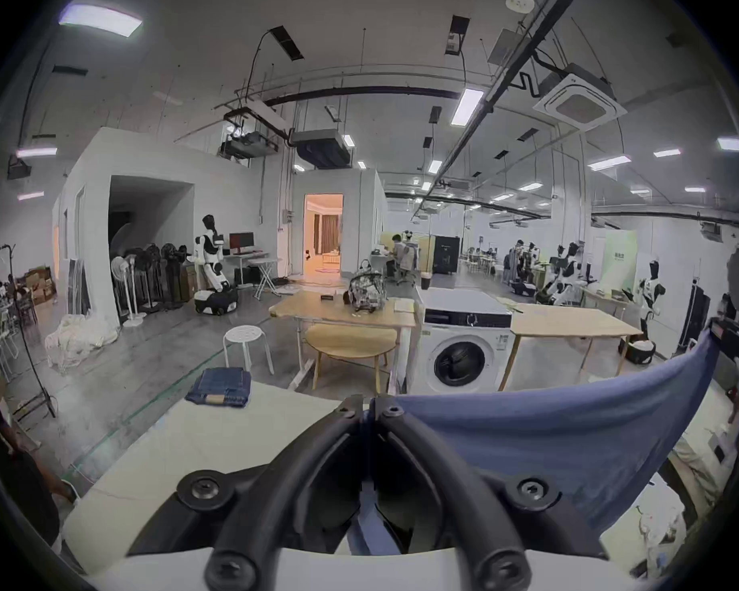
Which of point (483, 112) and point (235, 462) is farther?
point (483, 112)

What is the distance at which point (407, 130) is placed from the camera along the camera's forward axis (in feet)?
21.694

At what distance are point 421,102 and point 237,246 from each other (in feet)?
20.147

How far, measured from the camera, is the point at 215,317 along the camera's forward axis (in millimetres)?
3051

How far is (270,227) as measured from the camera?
5.414m

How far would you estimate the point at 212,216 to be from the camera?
9.364ft

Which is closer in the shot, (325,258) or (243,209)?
(243,209)

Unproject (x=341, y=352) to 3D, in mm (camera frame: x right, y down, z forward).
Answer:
(-195, 400, 1566)

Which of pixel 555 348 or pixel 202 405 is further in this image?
pixel 555 348

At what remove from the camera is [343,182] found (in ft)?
18.804

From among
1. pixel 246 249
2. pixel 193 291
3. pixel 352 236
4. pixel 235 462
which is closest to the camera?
pixel 235 462

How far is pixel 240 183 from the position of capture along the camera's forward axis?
471.4 centimetres

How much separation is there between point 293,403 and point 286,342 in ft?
5.877

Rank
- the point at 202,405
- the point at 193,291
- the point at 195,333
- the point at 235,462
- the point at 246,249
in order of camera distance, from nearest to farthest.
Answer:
the point at 235,462
the point at 202,405
the point at 195,333
the point at 193,291
the point at 246,249

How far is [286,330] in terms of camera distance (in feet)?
9.392

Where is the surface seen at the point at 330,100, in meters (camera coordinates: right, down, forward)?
(-1.034, -5.394, 4.753)

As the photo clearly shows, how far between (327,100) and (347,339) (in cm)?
653.3

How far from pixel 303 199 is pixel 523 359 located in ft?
20.658

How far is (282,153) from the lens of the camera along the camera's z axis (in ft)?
16.255

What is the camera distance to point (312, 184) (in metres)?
5.808

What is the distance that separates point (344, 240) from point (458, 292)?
4875 millimetres

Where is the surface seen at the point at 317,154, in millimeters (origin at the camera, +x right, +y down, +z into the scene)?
(-1184, -3290, 4586)

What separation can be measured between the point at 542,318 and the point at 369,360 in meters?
1.636
